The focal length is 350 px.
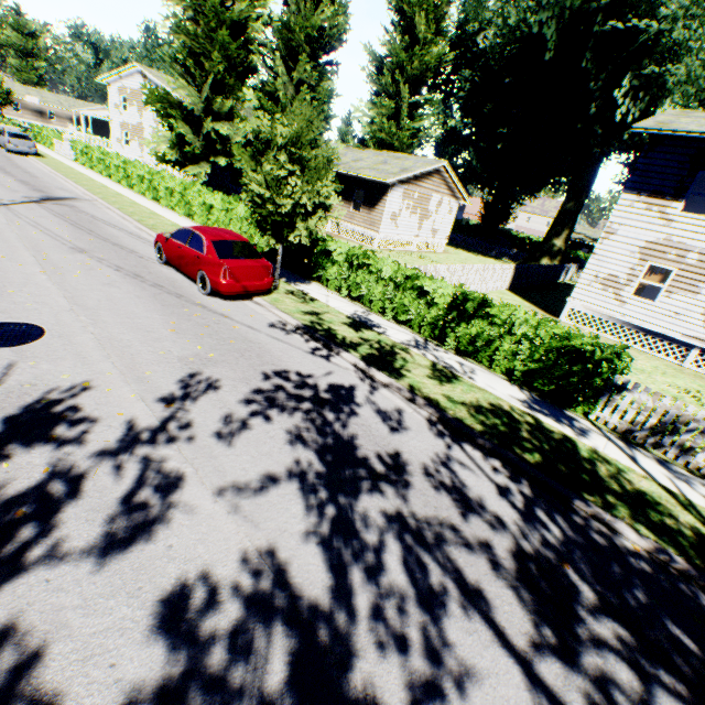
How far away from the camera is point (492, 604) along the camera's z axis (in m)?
3.95

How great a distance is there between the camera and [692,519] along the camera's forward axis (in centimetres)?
588

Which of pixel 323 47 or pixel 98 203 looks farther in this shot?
pixel 323 47

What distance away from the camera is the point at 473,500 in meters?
5.32

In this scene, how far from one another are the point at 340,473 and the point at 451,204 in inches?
1186

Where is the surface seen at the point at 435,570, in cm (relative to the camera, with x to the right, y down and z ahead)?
(98, 257, 416)

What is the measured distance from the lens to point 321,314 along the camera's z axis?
10711mm

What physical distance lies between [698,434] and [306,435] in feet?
26.2

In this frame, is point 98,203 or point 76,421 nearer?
point 76,421

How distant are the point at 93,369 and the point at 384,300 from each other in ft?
26.9

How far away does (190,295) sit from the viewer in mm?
10055

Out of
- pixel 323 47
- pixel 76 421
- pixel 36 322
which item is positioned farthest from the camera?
pixel 323 47

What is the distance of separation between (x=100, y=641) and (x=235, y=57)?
118ft

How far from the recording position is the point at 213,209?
17500mm

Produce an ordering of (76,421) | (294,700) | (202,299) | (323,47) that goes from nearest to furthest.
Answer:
1. (294,700)
2. (76,421)
3. (202,299)
4. (323,47)

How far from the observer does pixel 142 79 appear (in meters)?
38.7

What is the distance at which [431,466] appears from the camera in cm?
580

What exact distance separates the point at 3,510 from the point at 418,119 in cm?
3319

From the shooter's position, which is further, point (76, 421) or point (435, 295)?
point (435, 295)

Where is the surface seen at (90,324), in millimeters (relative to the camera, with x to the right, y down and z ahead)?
(-5520, -593, 7438)

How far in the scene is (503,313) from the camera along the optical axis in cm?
930

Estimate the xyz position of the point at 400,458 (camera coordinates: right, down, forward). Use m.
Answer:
(0.79, 1.75, 5.80)

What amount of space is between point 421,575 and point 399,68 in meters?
34.1
